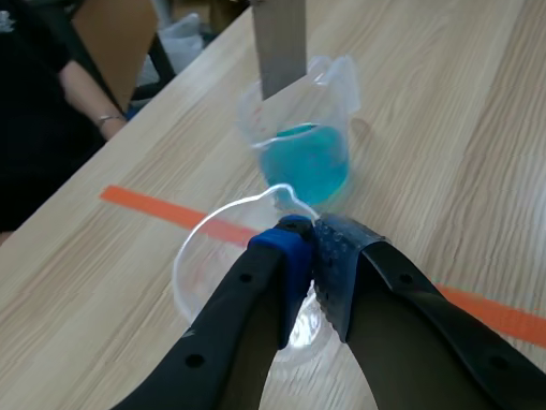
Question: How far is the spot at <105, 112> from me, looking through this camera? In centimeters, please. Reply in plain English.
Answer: The estimated depth of the spot at <105, 112> from the camera is 77.2 cm.

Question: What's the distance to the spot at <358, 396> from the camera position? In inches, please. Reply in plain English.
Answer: Seen from the camera, the spot at <358, 396> lies at a depth of 10.1 in.

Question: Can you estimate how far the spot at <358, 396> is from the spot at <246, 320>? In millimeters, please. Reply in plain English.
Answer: In the real scene, the spot at <246, 320> and the spot at <358, 396> are separated by 224 mm, point to point.

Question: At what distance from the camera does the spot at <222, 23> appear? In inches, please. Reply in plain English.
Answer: The range from the camera to the spot at <222, 23> is 89.8 in.

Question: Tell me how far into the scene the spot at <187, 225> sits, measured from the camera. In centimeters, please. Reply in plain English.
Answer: The camera is separated from the spot at <187, 225> by 39.5 cm.

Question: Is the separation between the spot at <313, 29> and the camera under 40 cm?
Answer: No

